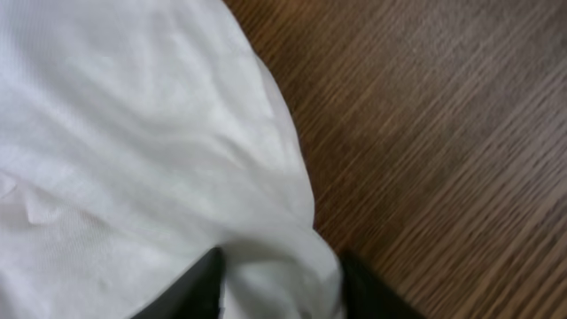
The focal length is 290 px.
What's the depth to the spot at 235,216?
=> About 11.8 centimetres from the camera.
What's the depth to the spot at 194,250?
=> About 12.1 centimetres from the camera.
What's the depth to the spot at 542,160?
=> About 10.7 centimetres from the camera.
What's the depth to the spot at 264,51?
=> About 12.5 centimetres from the camera.
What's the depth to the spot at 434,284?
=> About 10.9 centimetres from the camera.
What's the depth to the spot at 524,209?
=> About 10.6 centimetres from the camera.
